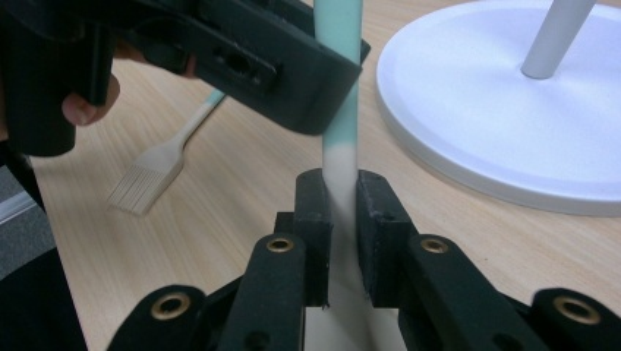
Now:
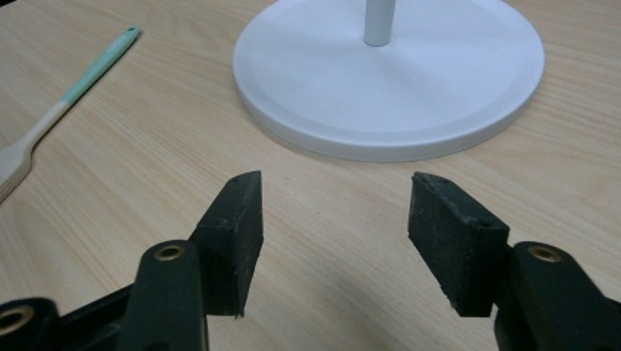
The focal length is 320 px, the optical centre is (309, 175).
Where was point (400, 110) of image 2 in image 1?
[579, 156]
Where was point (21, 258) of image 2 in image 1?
[182, 254]
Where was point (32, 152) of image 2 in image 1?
[183, 151]
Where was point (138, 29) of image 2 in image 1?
hidden
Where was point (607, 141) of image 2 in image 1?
out of view
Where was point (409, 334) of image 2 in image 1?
out of view
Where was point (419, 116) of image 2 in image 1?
[605, 166]
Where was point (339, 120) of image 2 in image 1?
[505, 159]
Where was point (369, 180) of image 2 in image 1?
[542, 231]
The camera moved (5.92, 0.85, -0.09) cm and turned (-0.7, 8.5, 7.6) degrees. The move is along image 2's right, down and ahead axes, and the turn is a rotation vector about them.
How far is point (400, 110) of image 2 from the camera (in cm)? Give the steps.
In image 1: (579, 156)
Lens distortion: small
With the camera's turn undone = (579, 156) rotated by (0.7, -8.5, -7.6) degrees = (502, 125)
Shift in x = 502 - 400 = 102 px
Pixels from centre = 502 - 309 = 193 px
Depth = (focal length · move right - pixels from centre · move ahead) / shift = (320 · 5.92 - 193 · (-0.09)) / 102 = (1894.4 - (-17.37)) / 102 = 1911.77 / 102 = 18.7 cm
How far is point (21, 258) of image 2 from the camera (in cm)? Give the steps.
In image 1: (182, 254)
Lens distortion: small
With the camera's turn undone = (182, 254) rotated by (0.7, -8.5, -7.6) degrees = (136, 276)
Shift in x = 136 - 21 = 115 px
Pixels from centre = 136 - 309 = -173 px
Depth = (focal length · move right - pixels from centre · move ahead) / shift = (320 · 5.92 - (-173) · (-0.09)) / 115 = (1894.4 - 15.57) / 115 = 1878.83 / 115 = 16.3 cm
